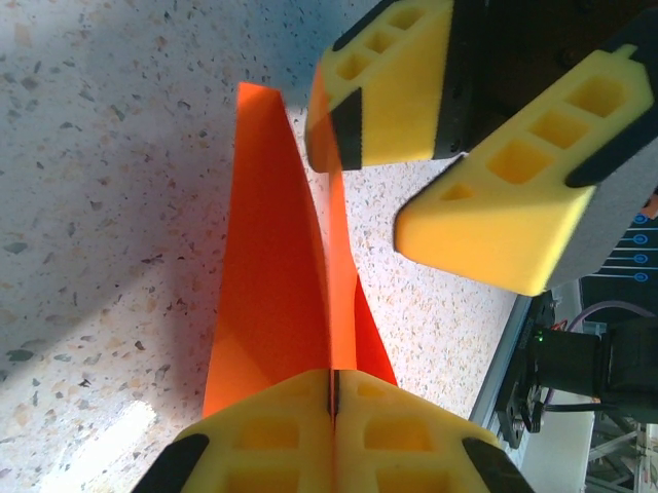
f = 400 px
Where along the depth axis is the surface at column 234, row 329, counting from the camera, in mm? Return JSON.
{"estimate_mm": 140}

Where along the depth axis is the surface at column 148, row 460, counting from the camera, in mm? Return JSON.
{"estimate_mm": 122}

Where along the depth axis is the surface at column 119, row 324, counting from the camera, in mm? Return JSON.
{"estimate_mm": 115}

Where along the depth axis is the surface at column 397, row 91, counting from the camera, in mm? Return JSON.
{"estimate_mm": 126}

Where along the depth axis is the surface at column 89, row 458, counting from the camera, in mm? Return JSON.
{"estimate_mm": 110}

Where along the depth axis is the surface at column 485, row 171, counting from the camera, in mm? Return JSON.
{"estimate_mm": 88}

